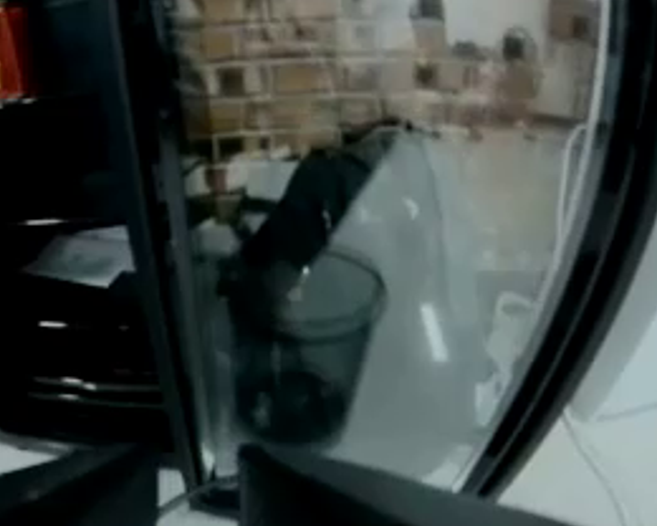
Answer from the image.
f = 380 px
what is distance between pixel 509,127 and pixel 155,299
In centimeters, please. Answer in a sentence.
The Euclidean distance from pixel 509,127 to pixel 155,299 measures 73.6cm.

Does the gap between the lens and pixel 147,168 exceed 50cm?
nope

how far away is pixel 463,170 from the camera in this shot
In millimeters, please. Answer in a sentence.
Pixel 463,170 appears at a camera distance of 711mm.

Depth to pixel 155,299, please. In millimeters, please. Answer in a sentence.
Pixel 155,299 sits 266mm from the camera.

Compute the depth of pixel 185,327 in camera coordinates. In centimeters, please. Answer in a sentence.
The camera sees pixel 185,327 at a depth of 29.5cm.

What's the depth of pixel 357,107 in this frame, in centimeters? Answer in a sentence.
The camera sees pixel 357,107 at a depth of 67.8cm.

